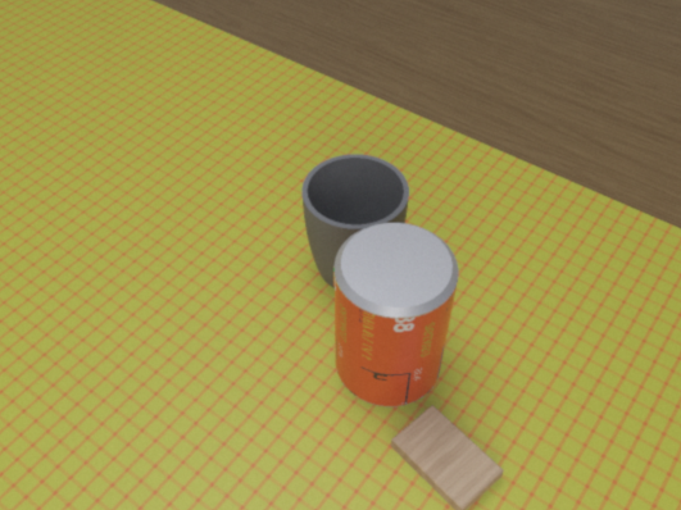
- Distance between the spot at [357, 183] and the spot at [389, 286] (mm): 154 mm
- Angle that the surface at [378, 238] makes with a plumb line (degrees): 90°
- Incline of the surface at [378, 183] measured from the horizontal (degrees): 88°
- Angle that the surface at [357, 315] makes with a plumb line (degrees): 0°
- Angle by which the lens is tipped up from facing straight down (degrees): 41°
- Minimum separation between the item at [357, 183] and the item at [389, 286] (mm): 20 mm
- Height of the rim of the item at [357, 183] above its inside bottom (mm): 76 mm
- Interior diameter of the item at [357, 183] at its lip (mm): 68 mm
